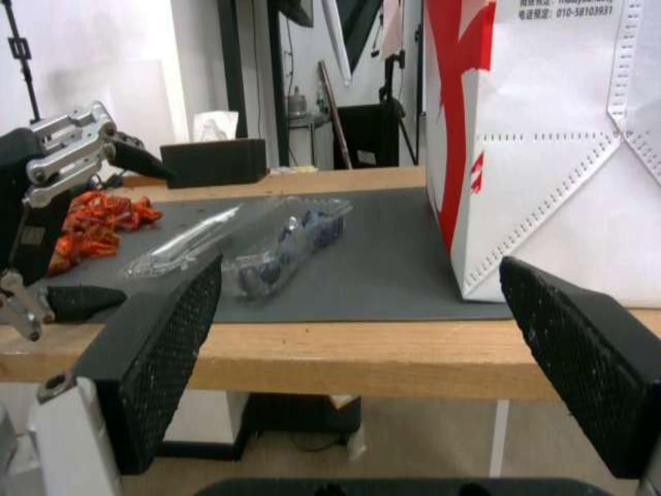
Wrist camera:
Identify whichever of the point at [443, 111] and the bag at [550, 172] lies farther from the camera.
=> It's the point at [443, 111].
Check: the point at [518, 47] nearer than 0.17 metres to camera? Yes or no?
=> No
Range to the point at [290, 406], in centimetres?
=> About 126.2 centimetres from the camera.
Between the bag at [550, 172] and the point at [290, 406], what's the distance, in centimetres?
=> Somewhere around 117.7 centimetres.
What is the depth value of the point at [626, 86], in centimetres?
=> Around 21.4 centimetres.
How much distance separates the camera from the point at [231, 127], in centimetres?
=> The camera is 80.4 centimetres from the point at [231, 127].
